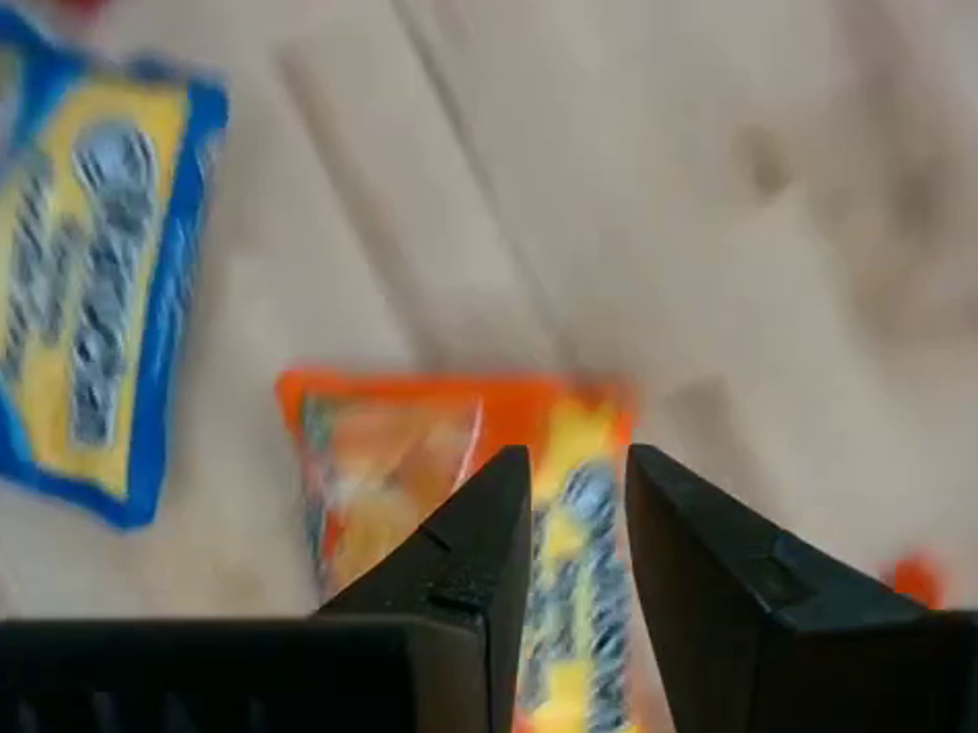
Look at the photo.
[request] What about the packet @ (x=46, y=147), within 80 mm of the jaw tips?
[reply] no
